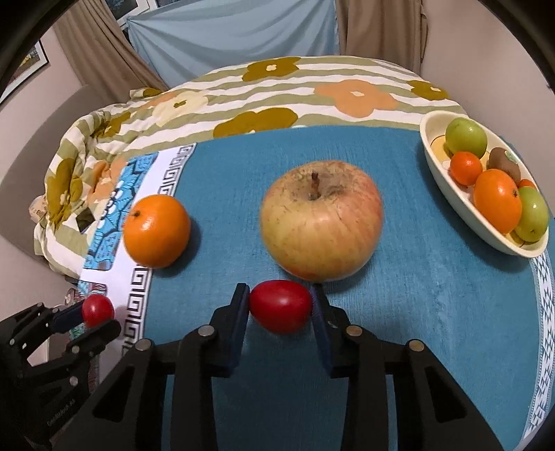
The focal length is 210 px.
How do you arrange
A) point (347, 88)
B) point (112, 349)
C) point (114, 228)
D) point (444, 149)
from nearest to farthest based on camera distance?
point (112, 349), point (444, 149), point (114, 228), point (347, 88)

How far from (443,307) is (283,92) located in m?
0.76

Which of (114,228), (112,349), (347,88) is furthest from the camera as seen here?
(347,88)

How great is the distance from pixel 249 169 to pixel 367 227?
0.478 ft

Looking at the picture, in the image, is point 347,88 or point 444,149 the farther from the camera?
point 347,88

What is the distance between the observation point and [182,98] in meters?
0.75

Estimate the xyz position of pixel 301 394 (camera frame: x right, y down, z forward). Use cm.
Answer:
(1.5, 9.9, 10.8)

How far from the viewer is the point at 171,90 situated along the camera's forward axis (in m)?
0.86

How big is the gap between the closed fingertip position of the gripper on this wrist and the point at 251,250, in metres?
0.05

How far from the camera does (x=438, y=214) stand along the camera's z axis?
14.7 cm

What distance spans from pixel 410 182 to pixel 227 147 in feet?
0.67

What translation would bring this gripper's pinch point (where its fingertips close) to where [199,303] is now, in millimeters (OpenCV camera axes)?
(-60, 13, 18)

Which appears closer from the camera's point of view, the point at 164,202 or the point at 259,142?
the point at 164,202

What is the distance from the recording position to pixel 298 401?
0.345 feet

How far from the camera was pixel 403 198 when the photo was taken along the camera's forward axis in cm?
16.1

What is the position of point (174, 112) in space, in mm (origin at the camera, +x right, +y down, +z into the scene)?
(-428, -517, 695)

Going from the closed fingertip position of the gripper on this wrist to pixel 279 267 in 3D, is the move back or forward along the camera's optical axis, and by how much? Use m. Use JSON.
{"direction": "forward", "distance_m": 0.022}

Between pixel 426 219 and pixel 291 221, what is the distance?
0.13 metres

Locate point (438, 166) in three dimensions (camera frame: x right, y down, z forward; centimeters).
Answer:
(13.1, -5.8, 13.0)

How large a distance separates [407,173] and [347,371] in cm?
18.6

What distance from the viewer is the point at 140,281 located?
0.16 metres

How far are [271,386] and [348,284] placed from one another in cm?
8.6

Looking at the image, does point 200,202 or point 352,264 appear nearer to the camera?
point 352,264

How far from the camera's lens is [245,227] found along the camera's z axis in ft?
0.56

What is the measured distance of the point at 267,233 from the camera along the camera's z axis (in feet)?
0.36

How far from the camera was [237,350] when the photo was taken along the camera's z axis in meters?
0.08

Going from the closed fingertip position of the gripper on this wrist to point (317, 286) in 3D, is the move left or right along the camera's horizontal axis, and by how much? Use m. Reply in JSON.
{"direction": "right", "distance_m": 0.021}
